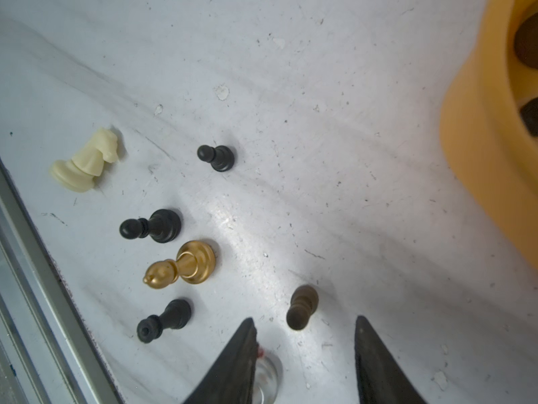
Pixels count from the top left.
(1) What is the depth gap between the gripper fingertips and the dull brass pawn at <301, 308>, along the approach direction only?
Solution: 0.016 m
